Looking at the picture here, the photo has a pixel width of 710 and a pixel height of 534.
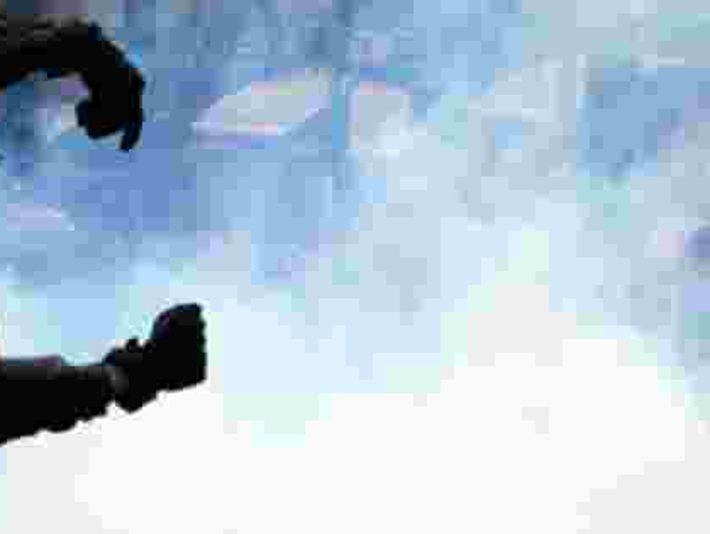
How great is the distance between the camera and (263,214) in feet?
42.0

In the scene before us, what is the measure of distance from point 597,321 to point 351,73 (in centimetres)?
358

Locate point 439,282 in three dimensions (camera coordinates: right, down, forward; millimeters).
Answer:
(206, 37, 11079)

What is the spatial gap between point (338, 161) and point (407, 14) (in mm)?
983

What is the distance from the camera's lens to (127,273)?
1247 cm

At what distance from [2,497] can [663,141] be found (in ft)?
14.9

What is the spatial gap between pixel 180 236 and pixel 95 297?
2.33 ft

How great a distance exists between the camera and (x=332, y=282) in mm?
11667

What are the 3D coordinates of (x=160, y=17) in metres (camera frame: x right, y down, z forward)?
(-0.79, -1.00, 18.33)

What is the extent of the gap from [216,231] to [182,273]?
614 mm

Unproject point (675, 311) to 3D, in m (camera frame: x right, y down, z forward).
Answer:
(0.89, 0.12, 12.62)

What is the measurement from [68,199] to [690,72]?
105 inches

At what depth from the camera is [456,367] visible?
1036 cm

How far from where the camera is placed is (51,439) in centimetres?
997

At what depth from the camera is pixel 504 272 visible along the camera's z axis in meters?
10.9

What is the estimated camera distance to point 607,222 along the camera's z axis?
39.0ft

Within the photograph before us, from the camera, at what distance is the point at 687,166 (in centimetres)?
1453

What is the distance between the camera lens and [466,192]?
1181cm
